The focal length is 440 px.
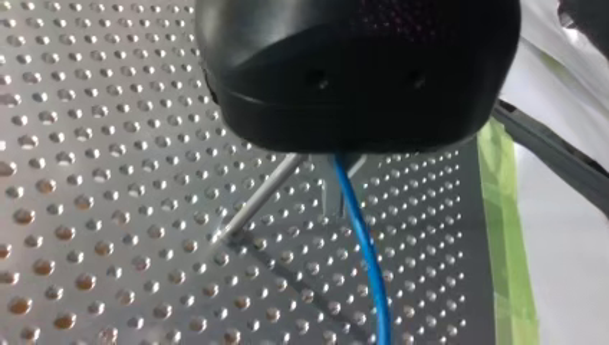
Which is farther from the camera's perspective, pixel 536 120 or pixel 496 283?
pixel 536 120

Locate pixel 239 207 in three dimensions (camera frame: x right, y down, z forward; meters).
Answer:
(-0.046, 0.014, 0.284)

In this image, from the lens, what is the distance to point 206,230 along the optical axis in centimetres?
26.3

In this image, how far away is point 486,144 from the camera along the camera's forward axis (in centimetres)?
47.4

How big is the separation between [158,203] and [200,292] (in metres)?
0.058

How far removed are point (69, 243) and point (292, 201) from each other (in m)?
0.139

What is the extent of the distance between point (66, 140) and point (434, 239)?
27.5 centimetres

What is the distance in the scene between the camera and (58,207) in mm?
229

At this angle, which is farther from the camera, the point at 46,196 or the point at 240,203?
the point at 240,203

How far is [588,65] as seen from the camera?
84.3 cm

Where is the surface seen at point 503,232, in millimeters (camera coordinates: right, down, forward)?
(184, 44, 416)

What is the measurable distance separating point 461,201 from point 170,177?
266 mm

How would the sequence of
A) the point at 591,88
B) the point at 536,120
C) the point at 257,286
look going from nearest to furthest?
the point at 257,286
the point at 536,120
the point at 591,88

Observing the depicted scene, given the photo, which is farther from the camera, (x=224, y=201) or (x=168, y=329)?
(x=224, y=201)

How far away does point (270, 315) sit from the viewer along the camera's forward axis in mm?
258

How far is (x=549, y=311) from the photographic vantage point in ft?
1.287

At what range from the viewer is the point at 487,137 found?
481 mm

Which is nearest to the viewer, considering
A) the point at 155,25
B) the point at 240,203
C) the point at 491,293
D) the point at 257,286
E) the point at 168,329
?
the point at 168,329

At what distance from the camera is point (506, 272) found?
1.272 feet

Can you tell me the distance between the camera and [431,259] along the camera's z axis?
0.348m

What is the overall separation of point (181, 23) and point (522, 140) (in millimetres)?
417

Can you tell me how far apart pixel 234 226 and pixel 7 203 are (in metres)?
0.114

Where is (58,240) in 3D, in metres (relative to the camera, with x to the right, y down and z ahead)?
(-0.126, 0.027, 0.220)
